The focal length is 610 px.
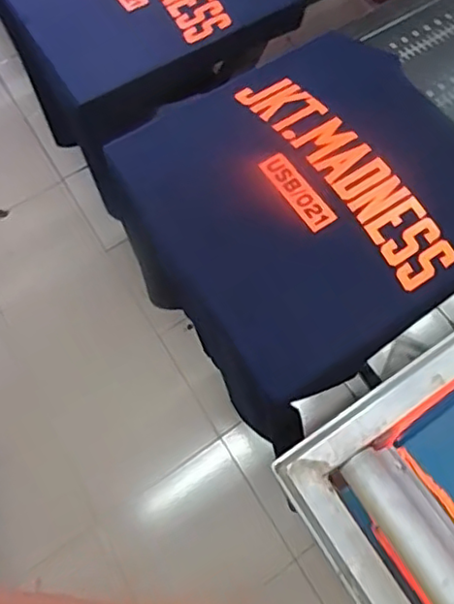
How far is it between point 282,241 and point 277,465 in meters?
0.24

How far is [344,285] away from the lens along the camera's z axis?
2.071 ft

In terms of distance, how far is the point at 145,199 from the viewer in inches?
30.30

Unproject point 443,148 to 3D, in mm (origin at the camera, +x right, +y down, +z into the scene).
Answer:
(260, -184, 688)

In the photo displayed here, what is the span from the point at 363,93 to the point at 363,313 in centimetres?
31.2

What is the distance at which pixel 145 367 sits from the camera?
4.850 ft

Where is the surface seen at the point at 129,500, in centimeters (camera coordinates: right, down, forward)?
(-19.6, 41.1, 140.3)

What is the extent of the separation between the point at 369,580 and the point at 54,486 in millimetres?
1056

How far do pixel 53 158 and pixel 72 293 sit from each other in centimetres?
44.6

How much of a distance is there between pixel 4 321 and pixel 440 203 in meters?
1.21

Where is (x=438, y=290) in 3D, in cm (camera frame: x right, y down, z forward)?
(22.6, -1.4, 62.8)

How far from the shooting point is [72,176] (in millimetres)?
1749

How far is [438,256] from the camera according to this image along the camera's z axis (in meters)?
0.63

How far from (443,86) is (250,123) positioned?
0.843 ft

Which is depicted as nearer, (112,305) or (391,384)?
(391,384)

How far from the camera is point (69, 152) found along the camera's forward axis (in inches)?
68.91

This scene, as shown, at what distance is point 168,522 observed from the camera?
4.487 feet

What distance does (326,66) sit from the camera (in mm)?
771

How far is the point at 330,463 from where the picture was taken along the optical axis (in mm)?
546
